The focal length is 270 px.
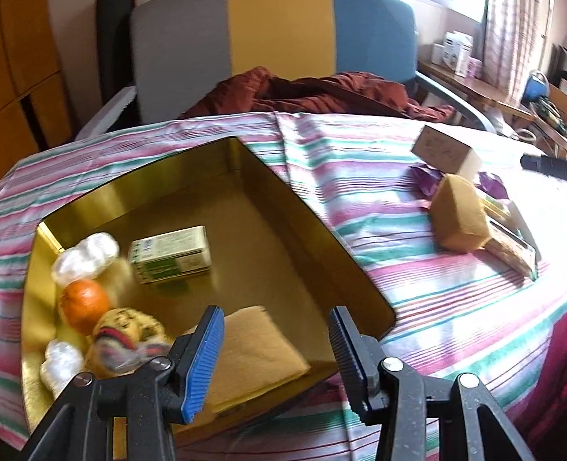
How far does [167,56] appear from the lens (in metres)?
0.773

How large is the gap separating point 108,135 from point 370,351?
61.4 cm

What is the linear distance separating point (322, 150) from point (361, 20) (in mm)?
817

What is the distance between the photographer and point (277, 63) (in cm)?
84.7

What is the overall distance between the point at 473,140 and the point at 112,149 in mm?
760

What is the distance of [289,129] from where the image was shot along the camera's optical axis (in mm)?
446

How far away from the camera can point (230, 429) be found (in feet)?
0.438

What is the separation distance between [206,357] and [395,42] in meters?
1.190

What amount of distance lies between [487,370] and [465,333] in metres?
0.044

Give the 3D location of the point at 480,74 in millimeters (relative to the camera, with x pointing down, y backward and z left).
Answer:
(-941, -1088, -1179)

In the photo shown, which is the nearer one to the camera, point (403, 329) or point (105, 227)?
point (403, 329)

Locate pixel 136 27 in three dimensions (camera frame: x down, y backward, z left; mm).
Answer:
(-766, -682, 534)

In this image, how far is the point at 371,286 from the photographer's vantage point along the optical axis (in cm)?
17.6

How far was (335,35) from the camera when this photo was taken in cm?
79.9

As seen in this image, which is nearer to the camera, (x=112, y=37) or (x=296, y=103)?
(x=296, y=103)

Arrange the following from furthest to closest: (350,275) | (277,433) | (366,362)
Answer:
(350,275)
(277,433)
(366,362)

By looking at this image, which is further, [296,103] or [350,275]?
[296,103]

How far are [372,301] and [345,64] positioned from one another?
0.984m

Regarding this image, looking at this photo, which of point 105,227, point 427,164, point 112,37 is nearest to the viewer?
point 105,227

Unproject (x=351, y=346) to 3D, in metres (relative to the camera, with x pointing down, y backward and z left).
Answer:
(0.040, -0.087, -0.024)

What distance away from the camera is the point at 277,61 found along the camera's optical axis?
2.766ft

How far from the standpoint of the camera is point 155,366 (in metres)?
0.070

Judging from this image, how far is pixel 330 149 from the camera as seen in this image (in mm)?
387
